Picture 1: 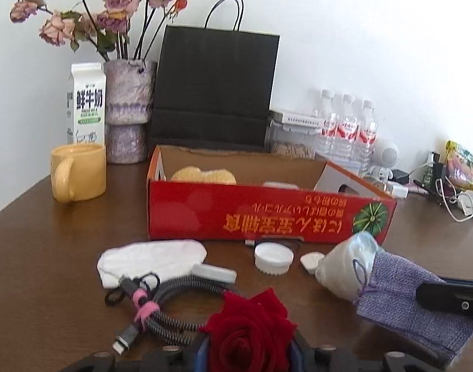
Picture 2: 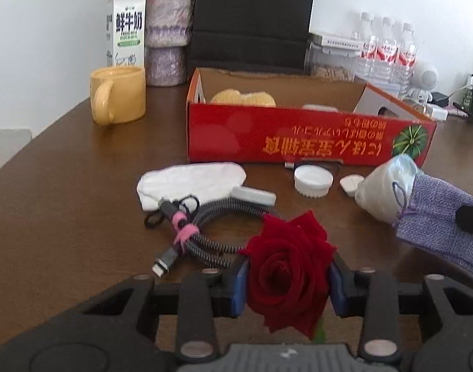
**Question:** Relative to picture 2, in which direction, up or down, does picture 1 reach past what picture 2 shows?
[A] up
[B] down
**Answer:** A

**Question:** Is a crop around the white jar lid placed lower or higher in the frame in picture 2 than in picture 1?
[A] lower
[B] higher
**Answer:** B

